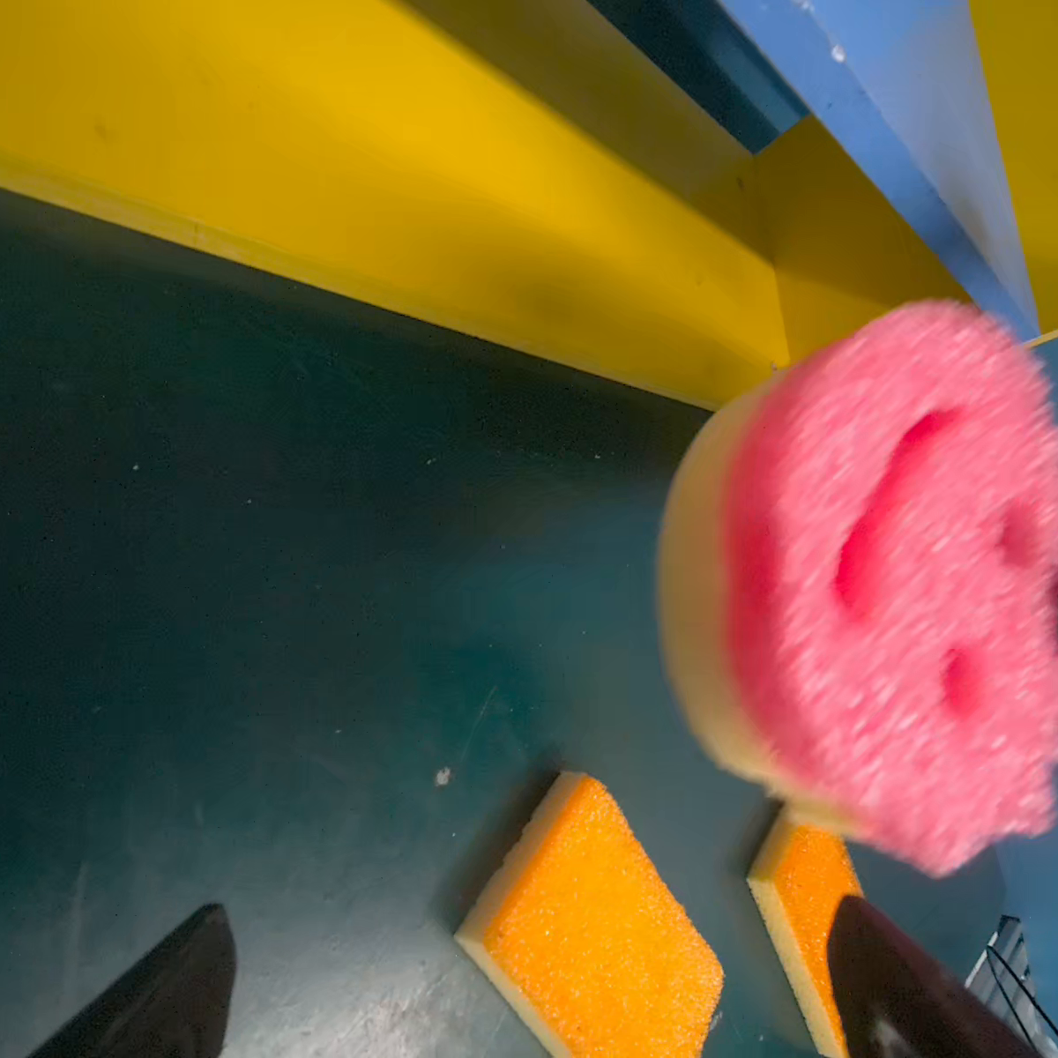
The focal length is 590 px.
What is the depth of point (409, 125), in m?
0.216
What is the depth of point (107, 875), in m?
0.139
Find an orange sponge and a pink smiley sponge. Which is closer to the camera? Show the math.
Orange sponge: at (576, 931), depth ≈ 20.8 cm
Pink smiley sponge: at (875, 523), depth ≈ 10.0 cm
Compare the depths: 10.0 < 20.8
Answer: pink smiley sponge
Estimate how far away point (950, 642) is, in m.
0.103
